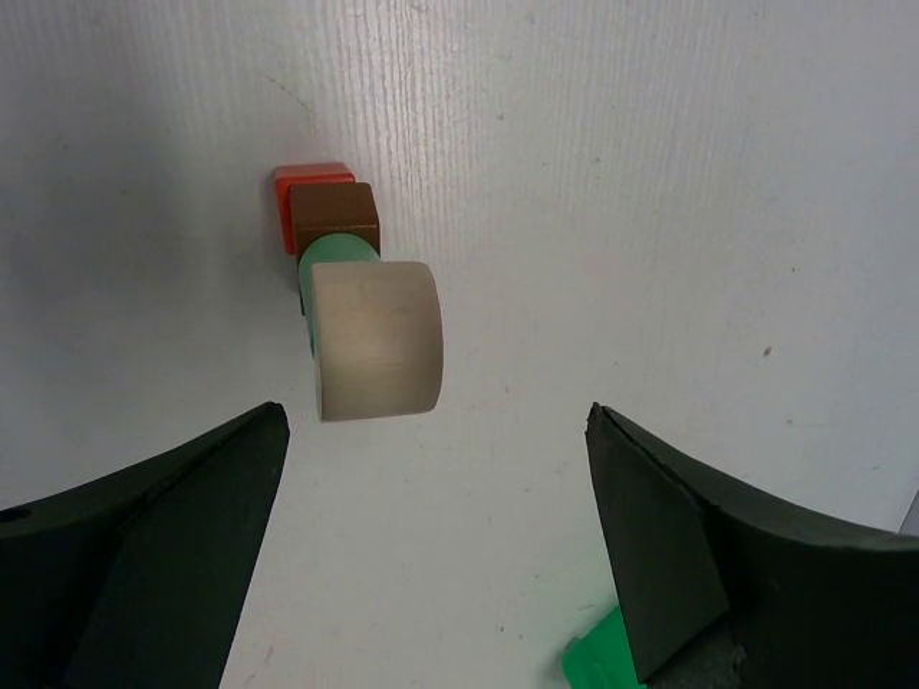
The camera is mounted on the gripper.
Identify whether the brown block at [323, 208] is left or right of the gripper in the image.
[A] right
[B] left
B
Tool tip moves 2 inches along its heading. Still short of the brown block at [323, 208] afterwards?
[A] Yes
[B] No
A
